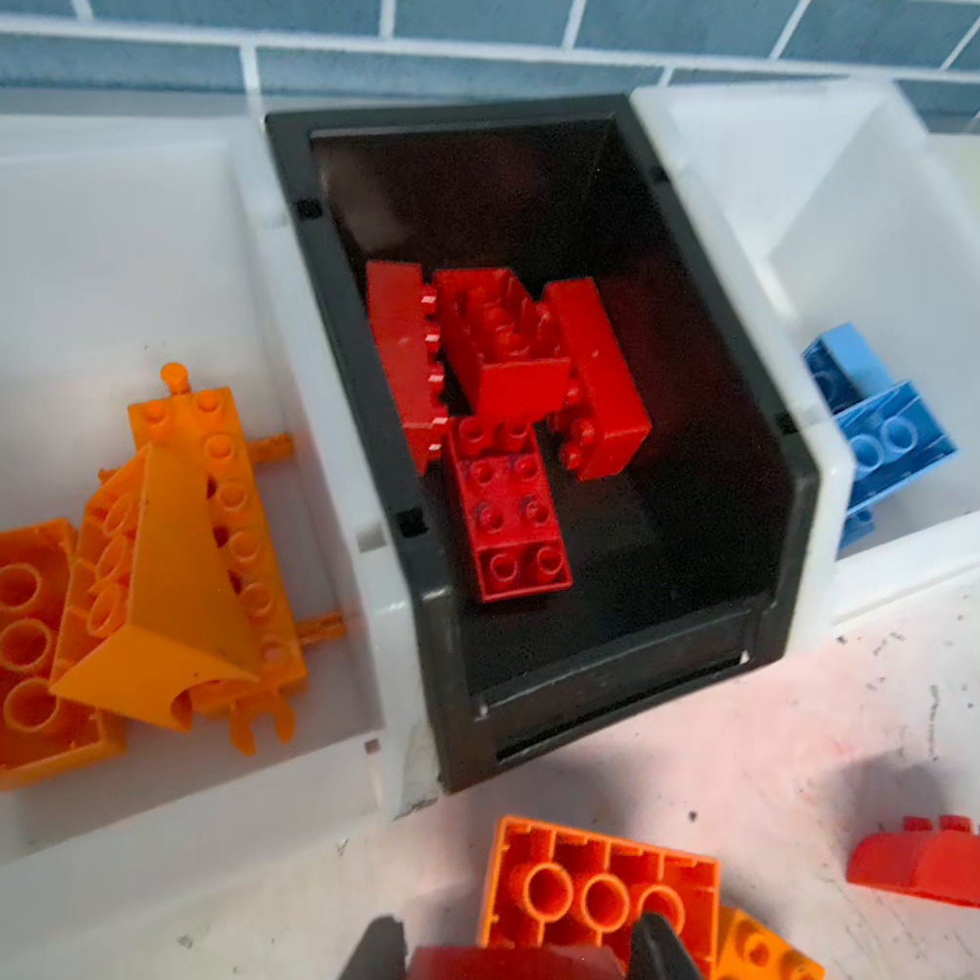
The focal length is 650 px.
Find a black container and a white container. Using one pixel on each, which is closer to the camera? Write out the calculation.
Black container: pixel (534, 188), depth ≈ 22.9 cm
White container: pixel (838, 229), depth ≈ 28.2 cm
Depths: 22.9 < 28.2
Answer: black container
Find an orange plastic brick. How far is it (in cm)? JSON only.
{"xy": [36, 735], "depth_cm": 17.2}
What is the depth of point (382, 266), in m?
0.23
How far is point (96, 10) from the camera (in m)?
0.27
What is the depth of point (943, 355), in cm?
25.5
